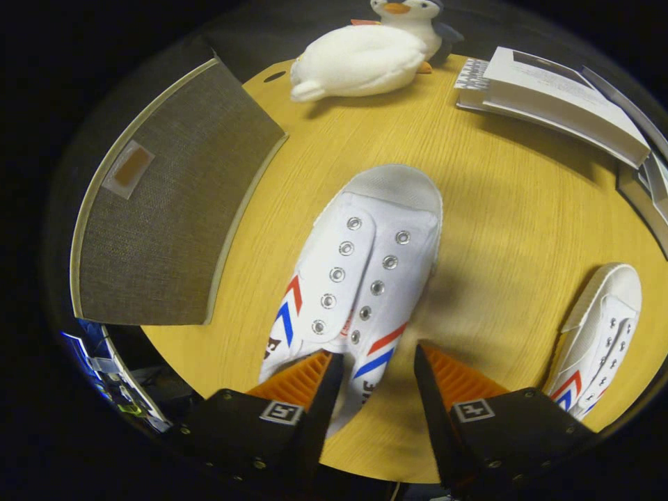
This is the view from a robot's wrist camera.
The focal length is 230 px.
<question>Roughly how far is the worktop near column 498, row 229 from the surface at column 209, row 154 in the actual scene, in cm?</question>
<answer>26.1 cm</answer>
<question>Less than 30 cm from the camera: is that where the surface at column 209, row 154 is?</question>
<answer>yes</answer>
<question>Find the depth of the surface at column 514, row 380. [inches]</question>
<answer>4.5 in</answer>
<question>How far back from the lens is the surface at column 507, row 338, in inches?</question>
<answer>5.0 in</answer>
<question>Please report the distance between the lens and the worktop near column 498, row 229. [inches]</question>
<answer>5.9 in</answer>
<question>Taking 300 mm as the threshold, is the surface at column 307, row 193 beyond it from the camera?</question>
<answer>no</answer>
